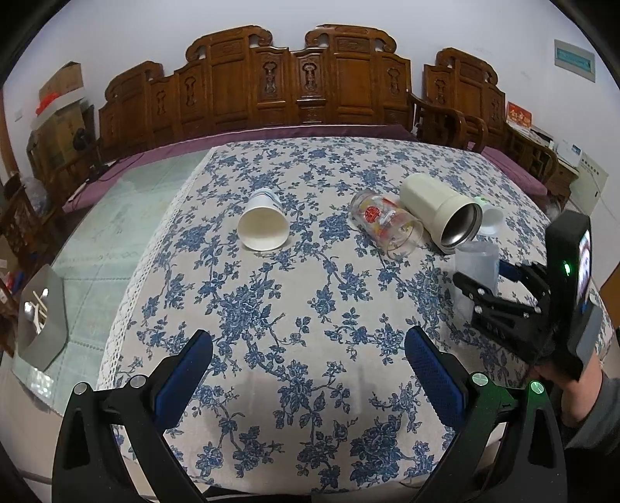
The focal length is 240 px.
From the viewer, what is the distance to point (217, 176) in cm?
51.0

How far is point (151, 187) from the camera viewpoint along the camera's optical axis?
52.0 centimetres

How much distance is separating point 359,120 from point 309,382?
1365mm

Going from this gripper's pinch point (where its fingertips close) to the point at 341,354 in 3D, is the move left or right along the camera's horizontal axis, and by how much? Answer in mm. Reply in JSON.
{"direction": "right", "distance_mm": 32}

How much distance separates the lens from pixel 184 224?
1.265 feet

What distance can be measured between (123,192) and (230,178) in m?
0.378

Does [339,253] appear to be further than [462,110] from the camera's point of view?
No

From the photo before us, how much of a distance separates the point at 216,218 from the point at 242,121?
1079 mm

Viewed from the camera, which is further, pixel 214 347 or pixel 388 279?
pixel 388 279

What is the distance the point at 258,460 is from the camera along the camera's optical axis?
0.513 feet

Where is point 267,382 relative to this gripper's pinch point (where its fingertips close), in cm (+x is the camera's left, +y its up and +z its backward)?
(4.1, -8.3, -8.1)

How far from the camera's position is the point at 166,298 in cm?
27.8

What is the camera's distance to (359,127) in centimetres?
111.3

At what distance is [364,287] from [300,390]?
5.71 inches

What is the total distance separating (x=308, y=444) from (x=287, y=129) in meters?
1.267

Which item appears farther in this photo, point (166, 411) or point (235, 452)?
point (235, 452)

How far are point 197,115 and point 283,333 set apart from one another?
1.434m

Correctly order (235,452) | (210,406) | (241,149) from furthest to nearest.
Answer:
(241,149) → (210,406) → (235,452)

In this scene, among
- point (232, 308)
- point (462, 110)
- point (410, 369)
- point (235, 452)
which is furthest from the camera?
point (462, 110)

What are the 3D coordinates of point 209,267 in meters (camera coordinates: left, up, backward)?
(0.141, -0.006, -0.314)

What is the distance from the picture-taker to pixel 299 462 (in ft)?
0.513

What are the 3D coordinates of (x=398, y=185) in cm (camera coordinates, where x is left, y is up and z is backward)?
(-18.9, 16.4, -46.3)

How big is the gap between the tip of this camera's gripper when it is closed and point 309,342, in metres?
0.120

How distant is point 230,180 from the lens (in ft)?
1.610

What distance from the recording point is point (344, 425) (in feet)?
0.595

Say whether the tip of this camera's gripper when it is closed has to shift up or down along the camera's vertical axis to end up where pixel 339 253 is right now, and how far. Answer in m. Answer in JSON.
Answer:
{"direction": "up", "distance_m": 0.048}

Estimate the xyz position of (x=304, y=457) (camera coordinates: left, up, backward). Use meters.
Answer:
(0.004, -0.173, -0.160)
